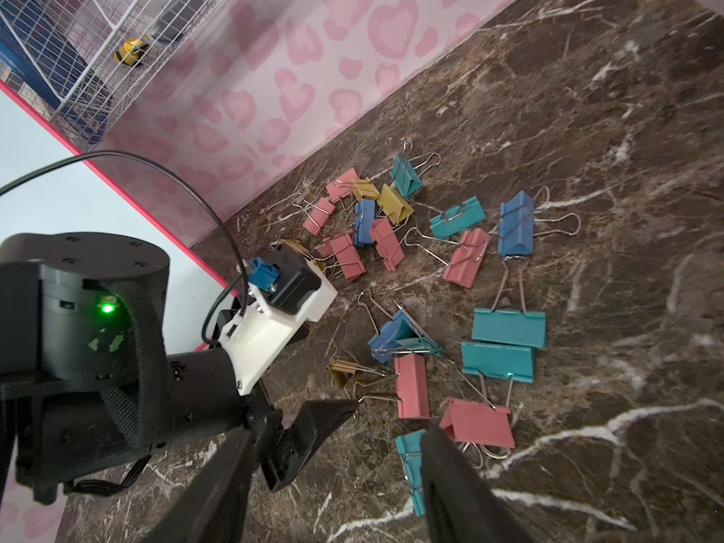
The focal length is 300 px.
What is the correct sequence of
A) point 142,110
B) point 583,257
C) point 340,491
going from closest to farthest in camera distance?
1. point 583,257
2. point 340,491
3. point 142,110

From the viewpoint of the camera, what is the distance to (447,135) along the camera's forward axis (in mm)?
394

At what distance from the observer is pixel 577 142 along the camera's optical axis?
30.6 centimetres

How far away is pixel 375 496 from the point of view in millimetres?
275

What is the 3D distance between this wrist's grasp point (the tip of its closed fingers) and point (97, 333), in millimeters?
134

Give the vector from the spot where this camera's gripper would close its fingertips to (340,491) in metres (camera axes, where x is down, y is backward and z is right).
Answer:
(0.147, -0.197, -0.013)

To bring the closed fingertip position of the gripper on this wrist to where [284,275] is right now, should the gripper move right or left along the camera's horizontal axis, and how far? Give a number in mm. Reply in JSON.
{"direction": "left", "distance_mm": 46}

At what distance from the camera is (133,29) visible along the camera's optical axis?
28.2 centimetres

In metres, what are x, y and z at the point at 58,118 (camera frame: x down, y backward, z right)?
(-0.163, -0.311, -0.347)

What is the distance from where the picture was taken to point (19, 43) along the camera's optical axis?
0.274 meters

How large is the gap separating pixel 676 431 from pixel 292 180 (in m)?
0.530

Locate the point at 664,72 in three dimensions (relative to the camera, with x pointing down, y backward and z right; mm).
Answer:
(-160, -291, 257)

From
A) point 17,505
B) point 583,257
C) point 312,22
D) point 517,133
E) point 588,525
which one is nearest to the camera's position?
point 588,525

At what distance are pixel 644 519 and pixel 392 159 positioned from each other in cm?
38.6

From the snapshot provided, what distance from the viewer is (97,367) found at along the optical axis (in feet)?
0.470

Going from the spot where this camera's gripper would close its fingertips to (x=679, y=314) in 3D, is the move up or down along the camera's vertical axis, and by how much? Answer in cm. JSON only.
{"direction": "up", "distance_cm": 2.4}

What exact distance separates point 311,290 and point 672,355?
0.787 feet

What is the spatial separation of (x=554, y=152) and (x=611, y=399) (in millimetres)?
208

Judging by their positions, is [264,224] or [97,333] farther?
[264,224]

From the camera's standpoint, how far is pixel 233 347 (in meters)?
0.211

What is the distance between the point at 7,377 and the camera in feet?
0.412

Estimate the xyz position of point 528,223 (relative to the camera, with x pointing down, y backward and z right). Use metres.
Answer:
(-0.040, -0.291, 0.147)

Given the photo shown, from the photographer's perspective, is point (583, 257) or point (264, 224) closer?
point (583, 257)

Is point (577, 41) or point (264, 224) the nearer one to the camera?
point (577, 41)

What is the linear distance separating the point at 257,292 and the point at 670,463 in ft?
0.903

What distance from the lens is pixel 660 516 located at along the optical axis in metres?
0.195

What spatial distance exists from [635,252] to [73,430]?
0.380 m
